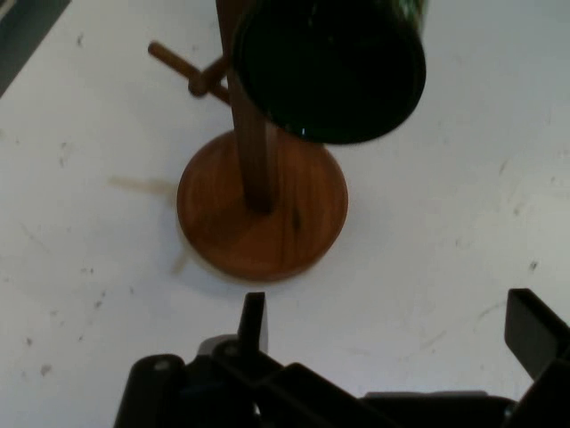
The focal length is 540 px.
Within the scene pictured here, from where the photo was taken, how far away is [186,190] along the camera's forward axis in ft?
1.561

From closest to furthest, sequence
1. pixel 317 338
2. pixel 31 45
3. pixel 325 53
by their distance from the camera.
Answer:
pixel 325 53, pixel 317 338, pixel 31 45

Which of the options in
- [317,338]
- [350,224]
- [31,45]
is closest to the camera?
[317,338]

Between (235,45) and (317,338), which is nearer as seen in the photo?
(235,45)

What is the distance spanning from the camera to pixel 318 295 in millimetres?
438

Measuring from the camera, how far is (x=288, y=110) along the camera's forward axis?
0.923ft

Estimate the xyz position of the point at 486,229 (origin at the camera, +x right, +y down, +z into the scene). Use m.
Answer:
(0.172, 0.014, 0.464)

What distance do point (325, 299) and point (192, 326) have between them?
0.108 metres

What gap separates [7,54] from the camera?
57.0 centimetres

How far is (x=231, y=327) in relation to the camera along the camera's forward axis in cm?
42.7

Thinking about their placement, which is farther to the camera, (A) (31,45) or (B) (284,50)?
(A) (31,45)

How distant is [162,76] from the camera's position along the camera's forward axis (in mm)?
553

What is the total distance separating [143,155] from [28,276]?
14.5 centimetres

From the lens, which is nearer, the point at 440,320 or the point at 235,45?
the point at 235,45

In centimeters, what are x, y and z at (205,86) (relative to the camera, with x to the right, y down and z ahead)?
(-3.7, -5.8, 24.9)

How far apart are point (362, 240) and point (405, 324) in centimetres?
7.9

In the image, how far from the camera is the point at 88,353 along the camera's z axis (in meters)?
0.419

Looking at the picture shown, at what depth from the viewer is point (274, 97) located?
278mm

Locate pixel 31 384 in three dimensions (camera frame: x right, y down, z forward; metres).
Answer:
(-0.191, 0.129, 0.409)

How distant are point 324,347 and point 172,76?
0.315m

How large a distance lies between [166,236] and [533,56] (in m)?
0.409

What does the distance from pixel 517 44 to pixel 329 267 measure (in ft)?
1.056

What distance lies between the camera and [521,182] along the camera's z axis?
1.592 feet
